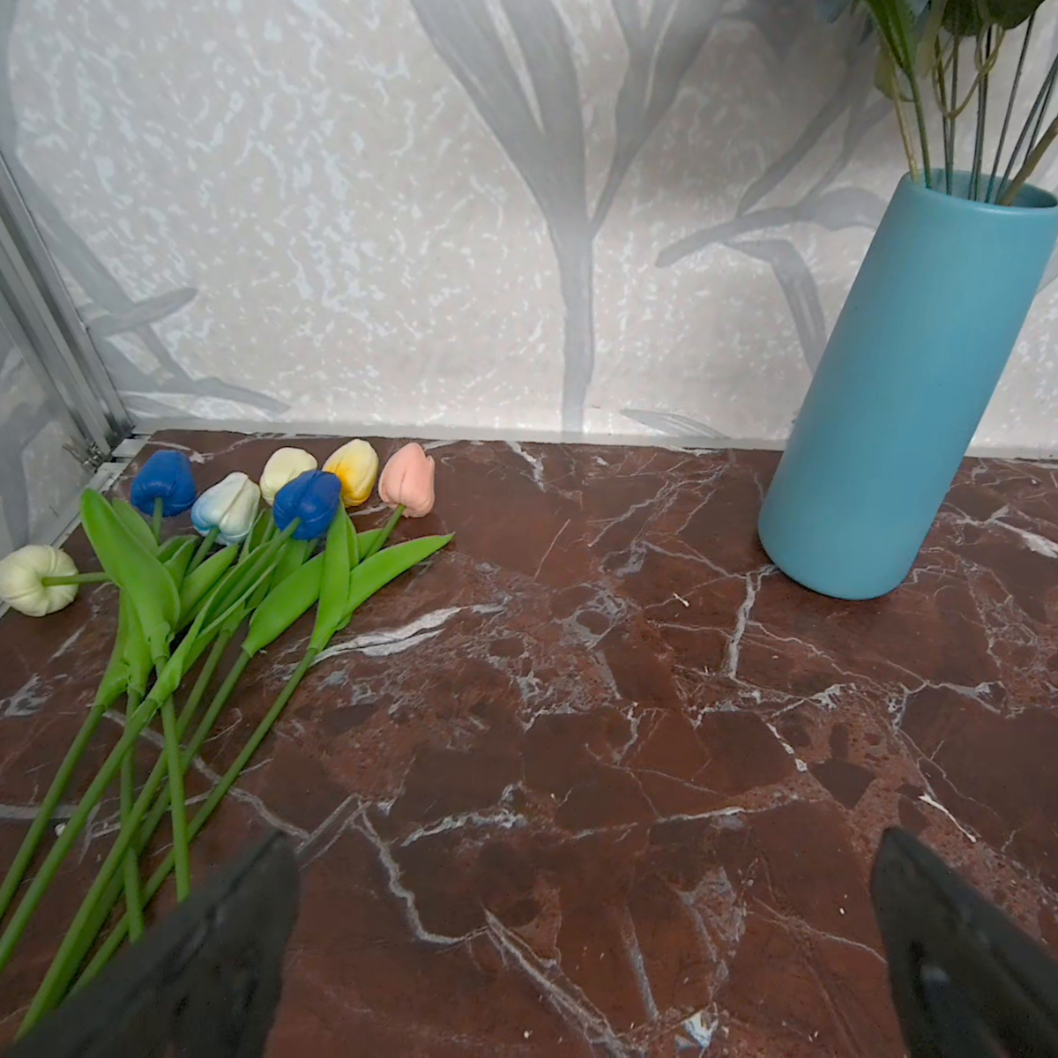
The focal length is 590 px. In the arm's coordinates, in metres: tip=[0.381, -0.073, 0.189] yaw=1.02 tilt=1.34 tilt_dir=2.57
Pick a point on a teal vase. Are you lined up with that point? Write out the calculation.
Teal vase: at (952, 266)
Spot straight below the gripper: below the image
Gap right in the image ≈ 0.167 m
Gap up in the image ≈ 0.229 m
Image right, in the arm's axes = (cos(yaw), sin(yaw)) = (cos(1.02), sin(1.02)) = (0.523, 0.852)
Image up, in the arm's axes = (-sin(yaw), cos(yaw)) = (-0.852, 0.523)
Move = gap right × image right + gap up × image up = 0.167 × (0.523, 0.852) + 0.229 × (-0.852, 0.523) = (-0.108, 0.262) m
New position = tip + move = (0.381, -0.073) + (-0.108, 0.262) = (0.273, 0.189) m
Distance to move = √((-0.108)² + 0.262²) = 0.283 m
Lined up (within 0.02 m)? 0.283 ≥ 0.02, so no
